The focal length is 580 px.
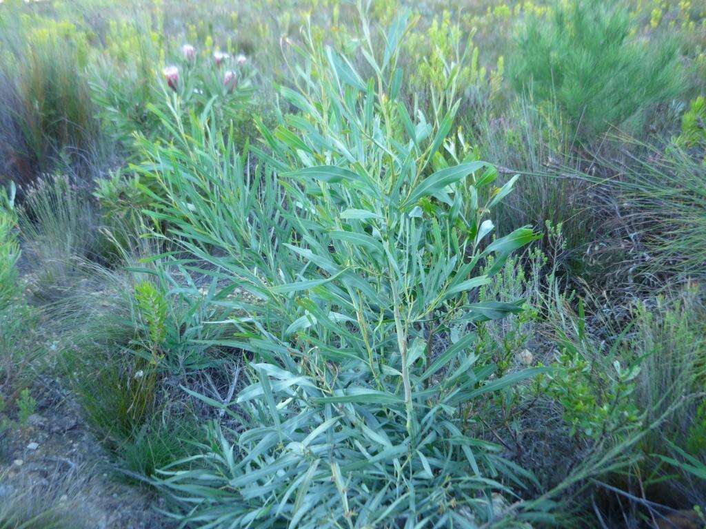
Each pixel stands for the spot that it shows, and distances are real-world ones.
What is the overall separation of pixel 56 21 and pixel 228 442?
7.64m

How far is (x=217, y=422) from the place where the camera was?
1.80 metres

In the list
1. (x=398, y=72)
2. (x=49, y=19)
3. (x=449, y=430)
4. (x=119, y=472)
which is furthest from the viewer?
(x=49, y=19)

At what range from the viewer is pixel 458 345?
140 cm

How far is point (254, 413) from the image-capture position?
1751 millimetres

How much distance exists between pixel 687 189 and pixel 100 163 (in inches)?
120

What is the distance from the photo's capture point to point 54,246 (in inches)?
107

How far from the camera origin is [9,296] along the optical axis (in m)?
2.02

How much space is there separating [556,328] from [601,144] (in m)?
1.29

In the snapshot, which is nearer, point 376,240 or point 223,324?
point 376,240

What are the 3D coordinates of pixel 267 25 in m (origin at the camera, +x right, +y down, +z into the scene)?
(-1.05, -2.93, 7.11)

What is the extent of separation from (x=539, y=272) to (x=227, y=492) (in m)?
1.58

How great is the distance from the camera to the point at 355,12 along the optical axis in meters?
8.00

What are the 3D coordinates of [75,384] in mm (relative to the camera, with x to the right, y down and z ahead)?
(-942, 408, 1966)

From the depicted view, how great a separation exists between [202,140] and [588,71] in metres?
2.04

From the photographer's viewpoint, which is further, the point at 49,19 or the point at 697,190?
the point at 49,19

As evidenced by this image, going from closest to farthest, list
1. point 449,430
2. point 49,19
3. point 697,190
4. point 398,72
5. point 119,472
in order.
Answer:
point 398,72 < point 449,430 < point 119,472 < point 697,190 < point 49,19

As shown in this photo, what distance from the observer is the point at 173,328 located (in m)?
2.12

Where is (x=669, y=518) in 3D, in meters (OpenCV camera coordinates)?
(0.70, 0.56, 1.27)

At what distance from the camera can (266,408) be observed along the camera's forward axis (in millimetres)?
1783

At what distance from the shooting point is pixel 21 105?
11.8 ft

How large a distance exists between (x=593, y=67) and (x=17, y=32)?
15.2ft

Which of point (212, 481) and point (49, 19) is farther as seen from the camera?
point (49, 19)
